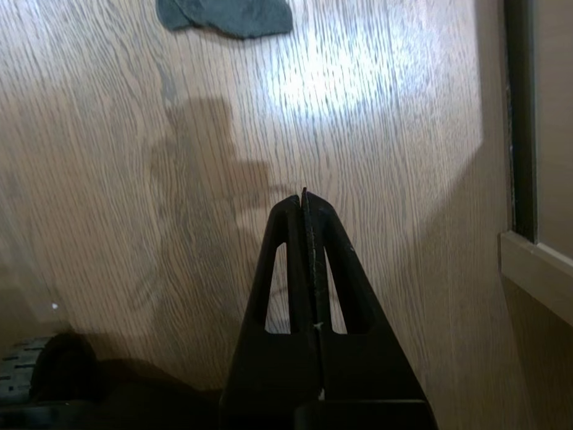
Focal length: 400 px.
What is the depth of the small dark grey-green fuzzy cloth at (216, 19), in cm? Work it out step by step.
Physical span ≈ 14.9 cm
Edges: (158, 19), (291, 19)
Apparent span = 291 - 158 = 133 px
Distance from the camera = focal length · physical span / apparent span = 400 · 14.9 / 133 = 44.8 cm
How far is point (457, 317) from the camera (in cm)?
56.0
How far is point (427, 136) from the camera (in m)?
0.485
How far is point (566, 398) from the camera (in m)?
0.605
